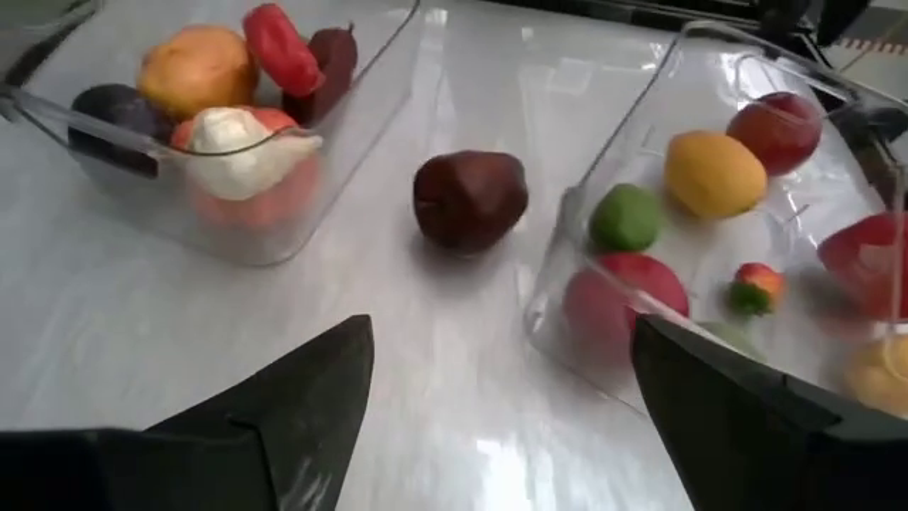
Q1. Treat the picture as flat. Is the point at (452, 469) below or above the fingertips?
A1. Below.

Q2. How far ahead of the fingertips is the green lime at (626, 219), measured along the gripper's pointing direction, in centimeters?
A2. 17.6 centimeters.

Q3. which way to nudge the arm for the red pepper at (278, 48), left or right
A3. Left.

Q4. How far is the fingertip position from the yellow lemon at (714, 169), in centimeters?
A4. 28.6 centimeters.

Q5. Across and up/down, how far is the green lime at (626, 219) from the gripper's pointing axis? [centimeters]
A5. Right by 9.1 centimeters and down by 2.1 centimeters.

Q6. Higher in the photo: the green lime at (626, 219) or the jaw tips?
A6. The green lime at (626, 219).

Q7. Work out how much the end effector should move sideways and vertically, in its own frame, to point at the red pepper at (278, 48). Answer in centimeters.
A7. Left by 12.9 centimeters and up by 7.8 centimeters.

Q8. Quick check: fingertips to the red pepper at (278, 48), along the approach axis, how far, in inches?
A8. 9.1 inches.

